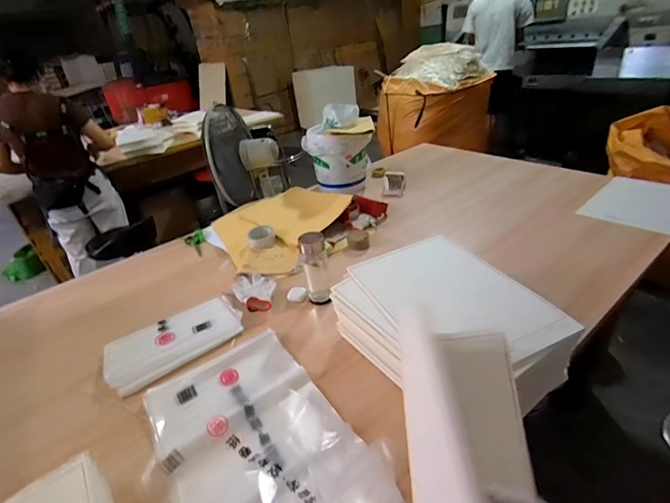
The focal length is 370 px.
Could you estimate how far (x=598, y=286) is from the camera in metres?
1.212

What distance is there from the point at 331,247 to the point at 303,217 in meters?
0.172

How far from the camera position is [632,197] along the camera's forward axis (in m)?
1.286

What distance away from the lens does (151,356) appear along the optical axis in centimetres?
86.3

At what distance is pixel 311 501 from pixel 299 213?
0.939 m

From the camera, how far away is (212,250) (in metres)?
1.287

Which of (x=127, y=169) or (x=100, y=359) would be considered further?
(x=127, y=169)

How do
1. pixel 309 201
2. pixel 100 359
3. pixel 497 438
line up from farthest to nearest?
pixel 309 201 > pixel 100 359 > pixel 497 438

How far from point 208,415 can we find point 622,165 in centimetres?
207.5

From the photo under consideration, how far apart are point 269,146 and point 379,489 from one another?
1.301 metres

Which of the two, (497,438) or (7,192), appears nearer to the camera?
(497,438)

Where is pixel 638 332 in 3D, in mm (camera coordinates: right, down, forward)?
(1251, 334, 1523)

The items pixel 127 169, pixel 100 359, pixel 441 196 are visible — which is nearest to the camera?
pixel 100 359

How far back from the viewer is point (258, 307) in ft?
3.152

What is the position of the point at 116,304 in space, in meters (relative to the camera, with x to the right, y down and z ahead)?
(-0.623, 0.150, 1.055)

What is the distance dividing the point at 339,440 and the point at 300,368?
0.205 meters

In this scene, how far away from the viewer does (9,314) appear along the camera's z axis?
1.068 metres

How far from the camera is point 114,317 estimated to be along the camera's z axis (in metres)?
1.005

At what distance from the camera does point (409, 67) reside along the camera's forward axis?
2.391m

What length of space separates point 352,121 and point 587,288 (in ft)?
3.417

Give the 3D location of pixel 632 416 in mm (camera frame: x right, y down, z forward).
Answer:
(1115, 616, 1385)

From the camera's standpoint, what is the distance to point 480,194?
66.21 inches
